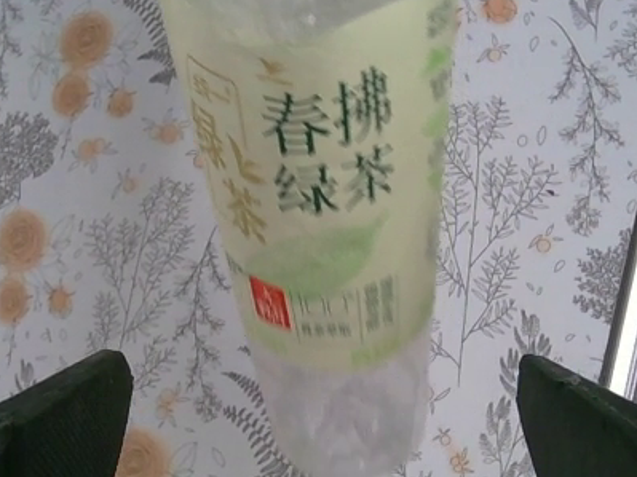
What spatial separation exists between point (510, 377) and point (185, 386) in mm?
195

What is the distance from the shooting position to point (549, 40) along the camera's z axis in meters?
0.376

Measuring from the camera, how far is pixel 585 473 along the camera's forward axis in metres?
0.110

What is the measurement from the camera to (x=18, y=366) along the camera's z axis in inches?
16.20

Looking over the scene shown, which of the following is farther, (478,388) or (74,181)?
(74,181)

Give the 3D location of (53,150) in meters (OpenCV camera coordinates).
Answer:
(-0.183, -0.060, 0.435)

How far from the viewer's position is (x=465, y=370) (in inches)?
13.86

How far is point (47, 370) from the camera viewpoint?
40.6cm

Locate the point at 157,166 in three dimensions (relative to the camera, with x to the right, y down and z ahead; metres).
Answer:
(-0.106, -0.047, 0.416)

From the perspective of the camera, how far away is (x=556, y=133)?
1.200ft

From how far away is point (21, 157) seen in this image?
1.443ft

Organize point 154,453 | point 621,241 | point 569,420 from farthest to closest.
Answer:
1. point 154,453
2. point 621,241
3. point 569,420

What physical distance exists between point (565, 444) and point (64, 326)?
1.193 feet

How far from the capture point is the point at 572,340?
34.3 cm

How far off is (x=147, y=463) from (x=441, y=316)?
203 millimetres

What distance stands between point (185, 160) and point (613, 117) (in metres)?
0.260

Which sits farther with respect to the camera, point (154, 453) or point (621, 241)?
point (154, 453)
